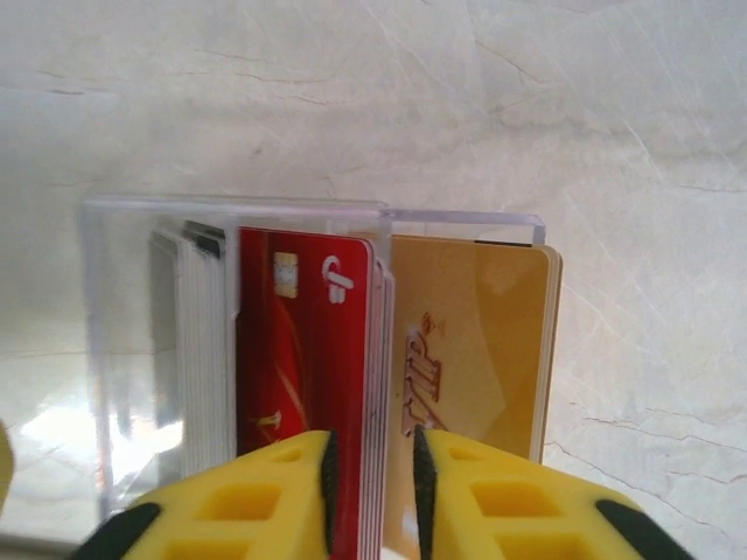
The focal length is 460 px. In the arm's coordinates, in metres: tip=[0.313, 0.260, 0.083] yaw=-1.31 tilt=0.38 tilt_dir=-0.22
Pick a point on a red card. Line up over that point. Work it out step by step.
Red card: at (301, 323)
Where the gripper would land: (366, 432)
Gap right in the image ≈ -0.013 m
Gap up in the image ≈ 0.023 m
Image right, in the arm's axes = (cos(yaw), sin(yaw)) = (cos(-1.31), sin(-1.31)) = (0.258, -0.966)
Image up, in the arm's axes = (-sin(yaw), cos(yaw)) = (0.966, 0.258)
Move = gap right × image right + gap up × image up = -0.013 × (0.258, -0.966) + 0.023 × (0.966, 0.258) = (0.019, 0.018) m
Target = tip + move = (0.313, 0.260) + (0.019, 0.018) = (0.332, 0.278) m
Distance to move = √(0.019² + 0.018²) = 0.026 m
Lined up already (within 0.02 m)? 0.026 ≥ 0.02, so no
